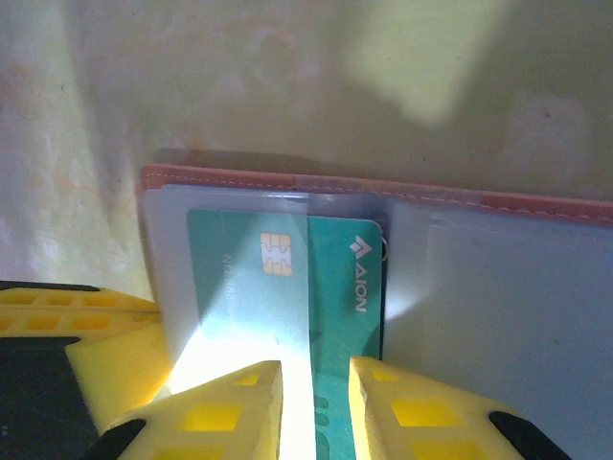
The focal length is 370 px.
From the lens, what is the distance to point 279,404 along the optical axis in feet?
0.28

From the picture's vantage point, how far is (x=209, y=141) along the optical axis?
11.0 cm

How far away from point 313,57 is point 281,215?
3.9 cm

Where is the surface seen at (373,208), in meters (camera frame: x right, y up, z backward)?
(0.015, 0.005, -0.086)

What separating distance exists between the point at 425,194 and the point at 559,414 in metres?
0.05

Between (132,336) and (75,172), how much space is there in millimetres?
81

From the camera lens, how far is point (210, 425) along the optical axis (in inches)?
2.83

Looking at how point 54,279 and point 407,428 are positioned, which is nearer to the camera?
point 407,428

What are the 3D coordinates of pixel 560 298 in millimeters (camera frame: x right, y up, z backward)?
(48, -13, -71)

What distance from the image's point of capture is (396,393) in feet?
0.23

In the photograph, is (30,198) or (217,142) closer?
(217,142)

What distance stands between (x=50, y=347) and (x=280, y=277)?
0.06m

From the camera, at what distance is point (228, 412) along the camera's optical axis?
0.07 m

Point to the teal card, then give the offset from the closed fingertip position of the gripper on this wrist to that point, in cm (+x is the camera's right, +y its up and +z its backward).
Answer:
[335, 277], offset (0.5, 2.5, -0.1)

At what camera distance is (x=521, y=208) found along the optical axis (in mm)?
73

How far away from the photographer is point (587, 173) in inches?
2.60

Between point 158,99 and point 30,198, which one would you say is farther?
point 30,198

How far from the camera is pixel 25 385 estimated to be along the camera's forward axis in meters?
0.09
